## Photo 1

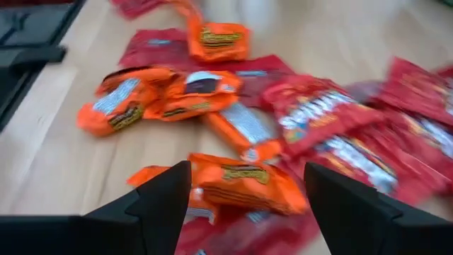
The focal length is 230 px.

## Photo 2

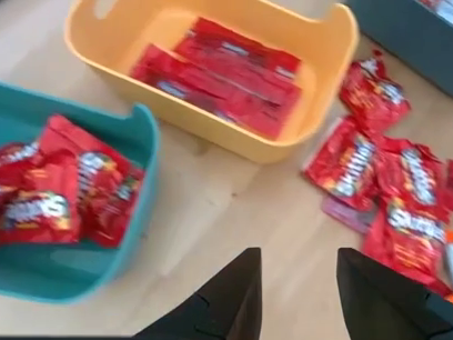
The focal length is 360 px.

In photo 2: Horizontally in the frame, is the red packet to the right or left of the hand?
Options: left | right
right

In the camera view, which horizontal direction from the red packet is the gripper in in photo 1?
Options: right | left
left

